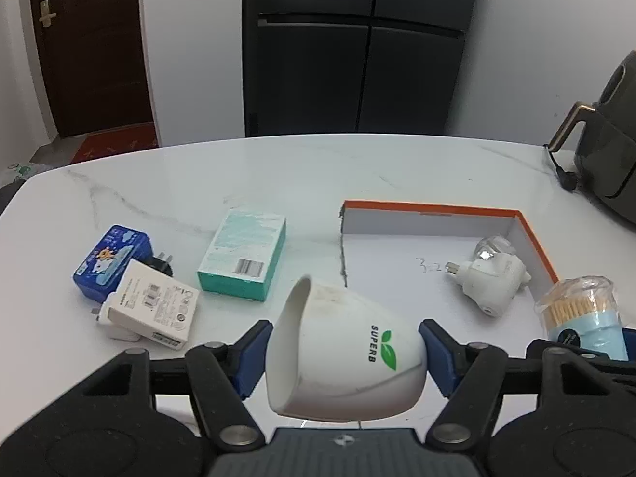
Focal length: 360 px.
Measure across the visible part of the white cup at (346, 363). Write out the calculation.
Actual size ~ 6.1 cm
Endpoints: (270, 336), (422, 390)
Apparent size = sqrt((422 - 270)**2 + (390 - 336)**2) = 161 px
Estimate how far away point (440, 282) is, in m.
0.390
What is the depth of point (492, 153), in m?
0.634
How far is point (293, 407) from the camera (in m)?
0.110
